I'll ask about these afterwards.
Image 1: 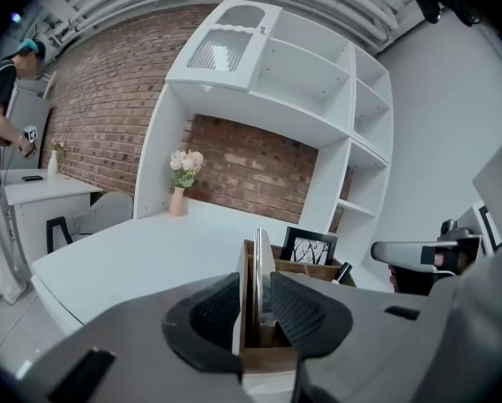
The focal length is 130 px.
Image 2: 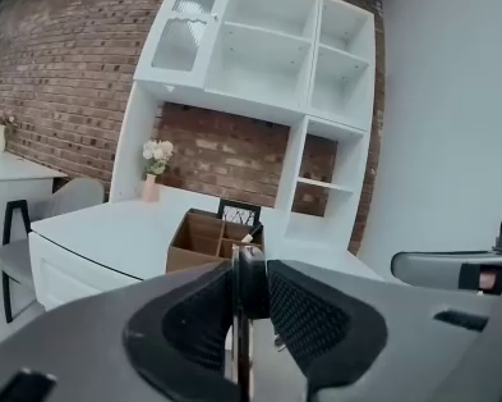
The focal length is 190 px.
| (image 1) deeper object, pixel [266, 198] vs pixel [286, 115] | Pixel [266, 198] |
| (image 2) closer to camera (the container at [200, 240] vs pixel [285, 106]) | The container at [200, 240] |
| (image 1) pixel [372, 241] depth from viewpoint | 47 cm |
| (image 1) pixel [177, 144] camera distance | 57 cm |
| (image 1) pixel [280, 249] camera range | 23 cm |
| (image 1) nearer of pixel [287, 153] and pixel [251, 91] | Pixel [251, 91] |
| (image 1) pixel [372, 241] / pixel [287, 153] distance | 62 cm |
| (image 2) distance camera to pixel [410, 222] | 80 cm |
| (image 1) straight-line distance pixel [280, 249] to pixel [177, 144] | 64 cm |
